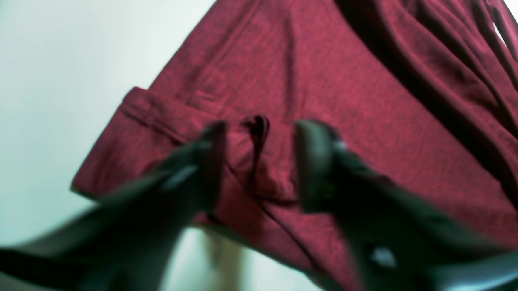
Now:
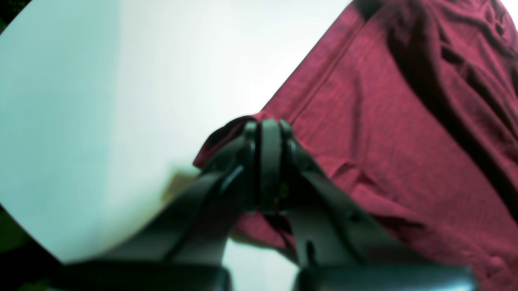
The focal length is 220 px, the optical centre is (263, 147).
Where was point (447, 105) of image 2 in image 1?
[395, 46]
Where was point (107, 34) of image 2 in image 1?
out of view
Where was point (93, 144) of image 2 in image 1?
out of view
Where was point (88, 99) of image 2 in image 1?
out of view
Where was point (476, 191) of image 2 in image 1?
[429, 139]
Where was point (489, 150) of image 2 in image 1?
[442, 93]
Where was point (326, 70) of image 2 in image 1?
[248, 11]
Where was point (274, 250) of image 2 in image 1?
[197, 230]
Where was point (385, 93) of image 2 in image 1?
[322, 36]
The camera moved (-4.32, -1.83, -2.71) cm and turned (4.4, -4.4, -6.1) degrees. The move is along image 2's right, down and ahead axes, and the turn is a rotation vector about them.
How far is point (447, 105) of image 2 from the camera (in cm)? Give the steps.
Same point in image 1: (395, 46)
Lens distortion: small
Corrected for the turn = (395, 46) rotated by (-4.4, 4.4, 6.1) degrees = (424, 77)
Disparity in y = 77 − 105 = -28 px
Pixels from centre = 77 − 147 = -70 px
Depth = (focal length × move down − pixels from centre × move ahead) / disparity = (220 × (-1.83) − (-70) × (-2.71)) / (-28) = (-402.6 − 189.7) / (-28) = -592.3 / (-28) = 21.2 cm
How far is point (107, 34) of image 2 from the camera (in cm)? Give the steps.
Same point in image 1: out of view, so can't triangulate
Depth by eye ≈ 16.4 cm
